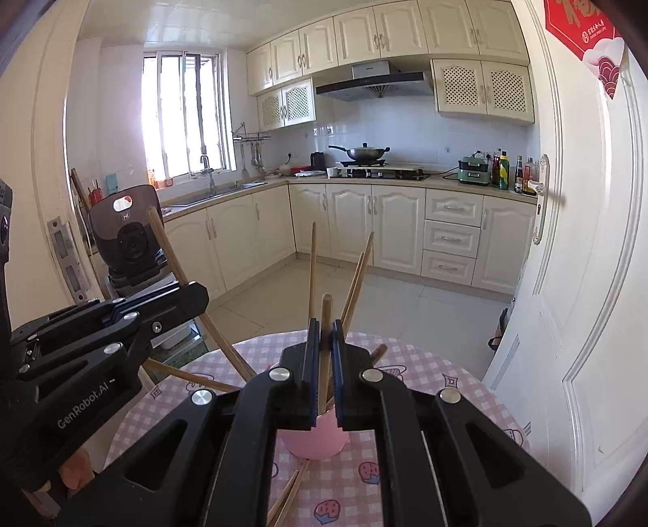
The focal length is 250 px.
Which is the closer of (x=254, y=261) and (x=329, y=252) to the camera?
(x=254, y=261)

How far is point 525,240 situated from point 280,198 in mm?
1941

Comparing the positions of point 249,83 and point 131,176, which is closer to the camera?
point 131,176

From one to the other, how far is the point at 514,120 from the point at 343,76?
4.798ft

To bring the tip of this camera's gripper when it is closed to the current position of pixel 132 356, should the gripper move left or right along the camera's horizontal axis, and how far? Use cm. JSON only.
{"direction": "left", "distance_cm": 6.8}

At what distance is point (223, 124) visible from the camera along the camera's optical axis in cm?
208.9

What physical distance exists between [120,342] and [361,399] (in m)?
0.09

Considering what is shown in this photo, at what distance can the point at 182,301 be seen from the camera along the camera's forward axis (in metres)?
0.11

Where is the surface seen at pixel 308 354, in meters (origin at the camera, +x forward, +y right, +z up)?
(0.091, -0.006, -0.034)

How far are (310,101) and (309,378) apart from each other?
94.98 inches

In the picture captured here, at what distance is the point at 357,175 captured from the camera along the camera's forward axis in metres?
1.93

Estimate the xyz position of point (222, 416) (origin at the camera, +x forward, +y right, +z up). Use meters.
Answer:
(0.063, -0.031, -0.048)

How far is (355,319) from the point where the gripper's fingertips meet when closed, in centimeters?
145.3

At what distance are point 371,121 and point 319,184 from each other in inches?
31.70

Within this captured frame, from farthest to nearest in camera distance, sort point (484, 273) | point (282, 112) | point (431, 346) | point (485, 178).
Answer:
point (282, 112) > point (484, 273) > point (485, 178) > point (431, 346)

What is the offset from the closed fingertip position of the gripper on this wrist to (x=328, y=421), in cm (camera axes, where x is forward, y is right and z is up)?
(5.8, 0.4, -10.1)

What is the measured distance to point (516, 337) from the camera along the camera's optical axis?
22.50 inches

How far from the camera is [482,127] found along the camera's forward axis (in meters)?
1.47

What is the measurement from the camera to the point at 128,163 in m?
1.35

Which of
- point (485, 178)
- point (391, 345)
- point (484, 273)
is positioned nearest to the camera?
point (391, 345)

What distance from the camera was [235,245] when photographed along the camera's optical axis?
5.914 ft

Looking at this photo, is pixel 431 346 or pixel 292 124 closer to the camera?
pixel 431 346

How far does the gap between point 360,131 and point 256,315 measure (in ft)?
6.03

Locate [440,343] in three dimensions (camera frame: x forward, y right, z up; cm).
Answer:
(124.4, 66.2, -44.4)

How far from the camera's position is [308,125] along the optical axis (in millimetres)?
2314

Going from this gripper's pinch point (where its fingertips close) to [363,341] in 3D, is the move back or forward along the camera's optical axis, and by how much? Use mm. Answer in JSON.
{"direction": "forward", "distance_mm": 272}

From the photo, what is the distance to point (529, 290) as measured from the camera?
539 millimetres
